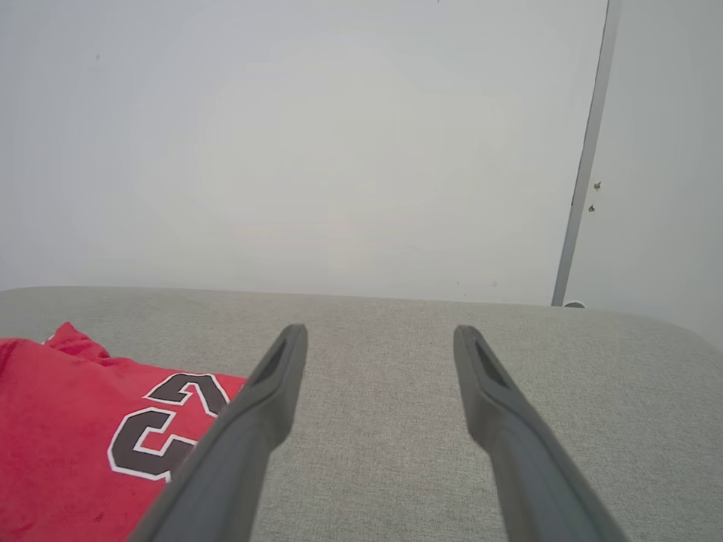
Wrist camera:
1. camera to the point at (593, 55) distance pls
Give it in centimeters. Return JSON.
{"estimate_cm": 49.6}
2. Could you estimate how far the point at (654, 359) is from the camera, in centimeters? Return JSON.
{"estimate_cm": 35.2}
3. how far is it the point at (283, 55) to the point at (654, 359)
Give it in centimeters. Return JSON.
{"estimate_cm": 61.2}
